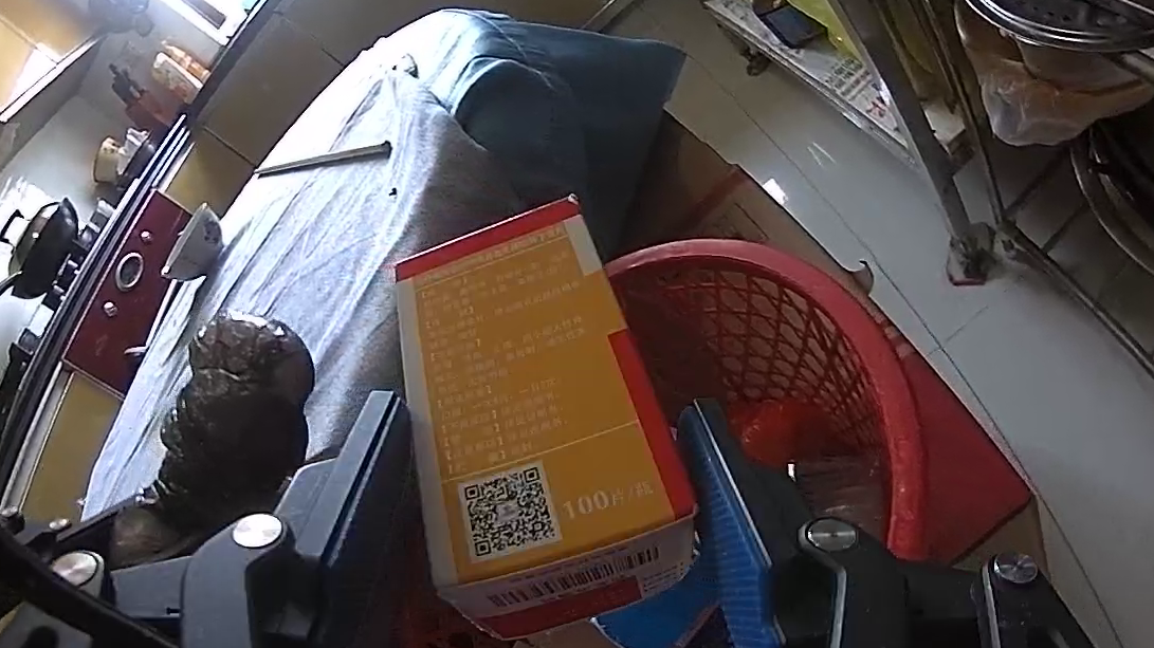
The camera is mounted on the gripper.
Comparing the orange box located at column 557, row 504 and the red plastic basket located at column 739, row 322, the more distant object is the red plastic basket.
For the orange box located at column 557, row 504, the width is 4.4 cm.
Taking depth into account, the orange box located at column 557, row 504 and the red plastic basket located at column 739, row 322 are 20.2 cm apart.
